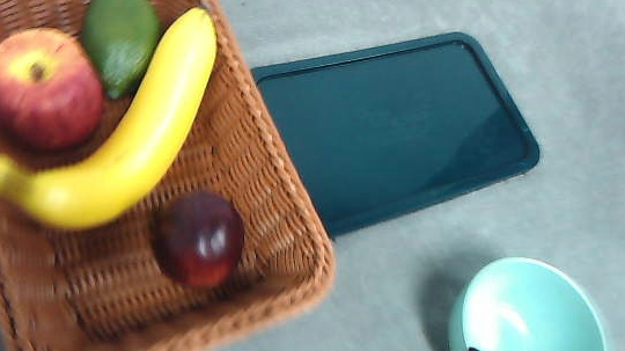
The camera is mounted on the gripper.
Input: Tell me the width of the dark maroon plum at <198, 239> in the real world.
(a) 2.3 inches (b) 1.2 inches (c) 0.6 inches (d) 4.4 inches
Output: a
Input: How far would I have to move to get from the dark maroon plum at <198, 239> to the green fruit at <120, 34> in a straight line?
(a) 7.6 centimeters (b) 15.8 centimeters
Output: b
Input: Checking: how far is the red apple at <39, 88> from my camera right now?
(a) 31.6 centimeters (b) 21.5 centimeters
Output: a
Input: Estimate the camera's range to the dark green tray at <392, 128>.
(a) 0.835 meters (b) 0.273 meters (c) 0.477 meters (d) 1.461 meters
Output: c
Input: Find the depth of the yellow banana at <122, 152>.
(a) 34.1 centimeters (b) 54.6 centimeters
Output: a
